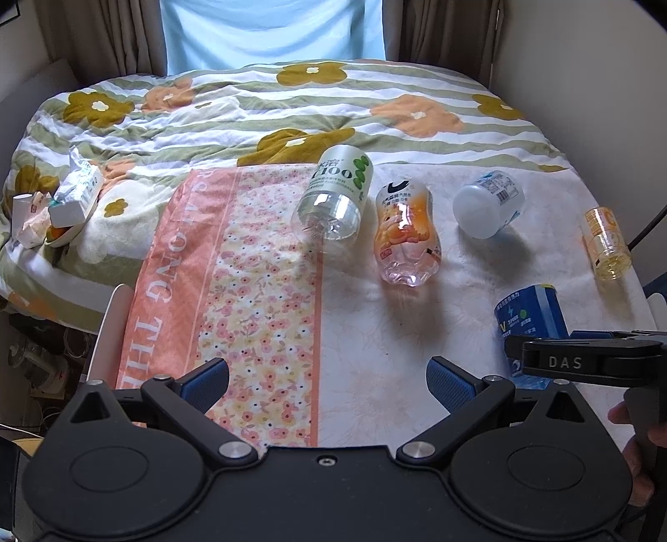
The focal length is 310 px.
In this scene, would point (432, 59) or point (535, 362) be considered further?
point (432, 59)

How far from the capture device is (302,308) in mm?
273

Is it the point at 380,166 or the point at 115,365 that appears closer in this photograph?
the point at 115,365

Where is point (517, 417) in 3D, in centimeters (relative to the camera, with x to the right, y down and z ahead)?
(6.2, 4.2, 8.1)

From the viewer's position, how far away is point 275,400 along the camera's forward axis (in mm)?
231

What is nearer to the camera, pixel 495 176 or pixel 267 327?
pixel 267 327

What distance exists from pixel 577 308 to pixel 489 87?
1484 mm

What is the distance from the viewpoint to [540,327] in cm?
19.6

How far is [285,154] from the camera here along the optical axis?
2.216 feet

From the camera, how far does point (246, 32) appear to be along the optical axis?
3.621ft

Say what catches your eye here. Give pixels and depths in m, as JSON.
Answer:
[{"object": "pink floral towel", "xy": [250, 271], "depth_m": 0.293}, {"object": "flower-striped quilt", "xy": [250, 104], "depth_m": 0.854}]

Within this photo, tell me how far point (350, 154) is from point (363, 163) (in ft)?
0.055

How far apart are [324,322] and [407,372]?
82mm

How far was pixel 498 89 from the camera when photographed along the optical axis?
1104 millimetres

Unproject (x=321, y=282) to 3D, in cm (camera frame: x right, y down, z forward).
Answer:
(-0.6, -0.6, 28.6)

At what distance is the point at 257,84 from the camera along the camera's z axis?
0.922 metres

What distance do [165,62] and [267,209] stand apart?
155.6cm

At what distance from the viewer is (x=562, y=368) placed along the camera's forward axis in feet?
0.460
